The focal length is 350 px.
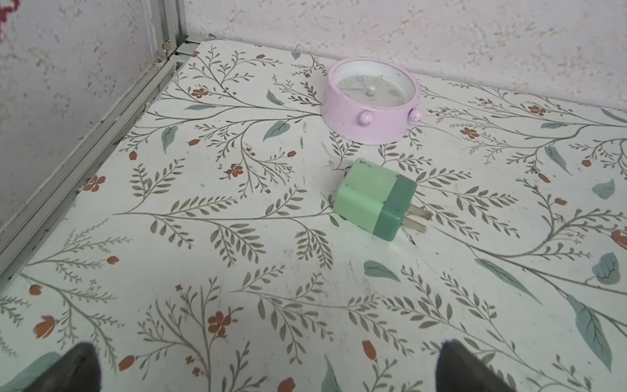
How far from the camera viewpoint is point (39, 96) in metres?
0.27

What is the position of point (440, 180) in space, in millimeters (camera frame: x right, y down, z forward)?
(97, -13, 292)

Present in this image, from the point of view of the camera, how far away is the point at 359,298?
22.1 centimetres

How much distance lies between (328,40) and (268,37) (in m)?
0.08

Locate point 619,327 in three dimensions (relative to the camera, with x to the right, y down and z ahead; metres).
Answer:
(0.172, 0.068, 0.233)

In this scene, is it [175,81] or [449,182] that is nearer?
[449,182]

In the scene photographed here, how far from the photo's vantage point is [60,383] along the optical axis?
0.08 m

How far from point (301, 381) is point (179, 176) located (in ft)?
0.51

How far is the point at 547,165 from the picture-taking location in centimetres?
31.6

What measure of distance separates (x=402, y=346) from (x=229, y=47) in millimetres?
330

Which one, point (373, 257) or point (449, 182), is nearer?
point (373, 257)

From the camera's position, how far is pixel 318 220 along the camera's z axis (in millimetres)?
251

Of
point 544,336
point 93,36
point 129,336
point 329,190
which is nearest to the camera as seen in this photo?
point 129,336

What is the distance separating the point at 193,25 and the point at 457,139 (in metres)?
0.35

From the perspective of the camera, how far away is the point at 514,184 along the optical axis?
0.30 meters

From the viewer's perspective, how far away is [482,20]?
38.8 centimetres

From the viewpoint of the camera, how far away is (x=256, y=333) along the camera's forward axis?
20.0 centimetres

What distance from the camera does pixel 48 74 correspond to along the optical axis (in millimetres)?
277

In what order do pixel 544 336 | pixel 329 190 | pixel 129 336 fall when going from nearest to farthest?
pixel 129 336
pixel 544 336
pixel 329 190

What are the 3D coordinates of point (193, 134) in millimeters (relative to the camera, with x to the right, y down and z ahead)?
(-104, -50, 291)

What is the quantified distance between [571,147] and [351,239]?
22.8cm

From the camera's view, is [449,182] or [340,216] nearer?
[340,216]

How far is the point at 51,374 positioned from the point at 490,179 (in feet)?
0.98
